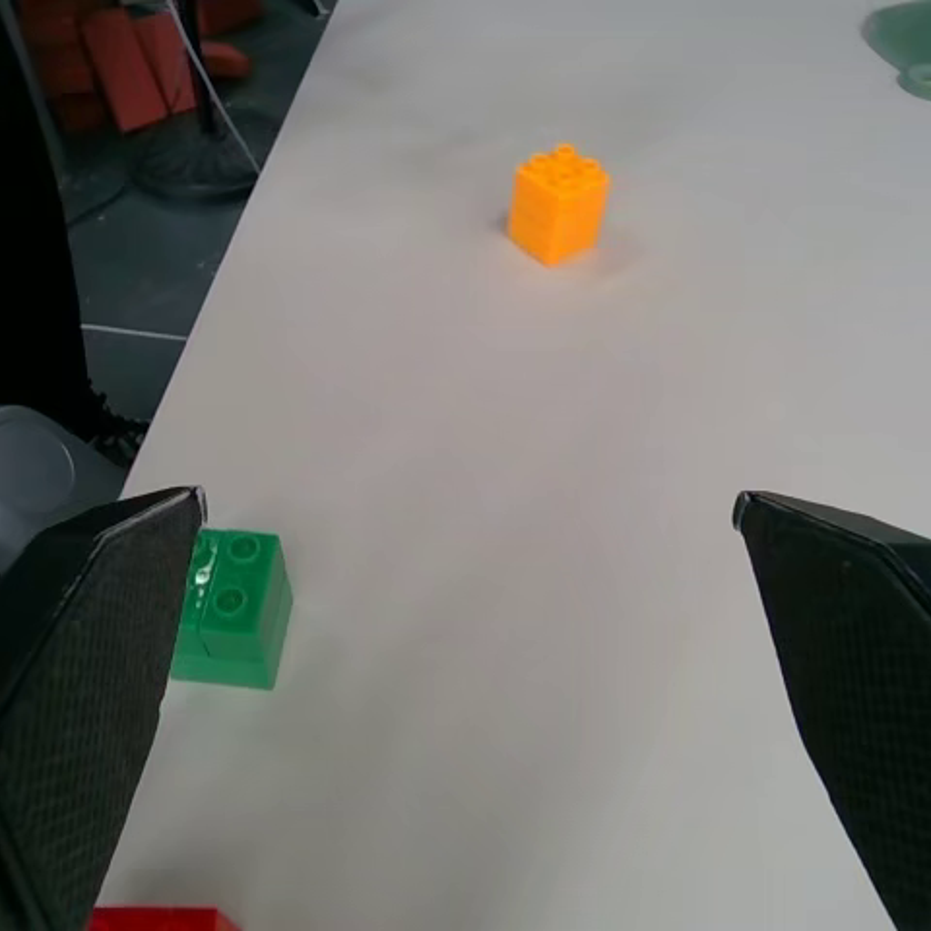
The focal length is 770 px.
Taking the studded green cube seen at column 237, row 596 as reference, the orange-yellow cube seen at column 561, row 185 appears on the right side in the photo.
Pushing the studded green cube seen at column 237, row 596 to the orange-yellow cube seen at column 561, row 185 moves it, in depth from the camera, farther
Vertical direction in the photo, the studded green cube seen at column 237, row 596 to the orange-yellow cube seen at column 561, row 185: up.
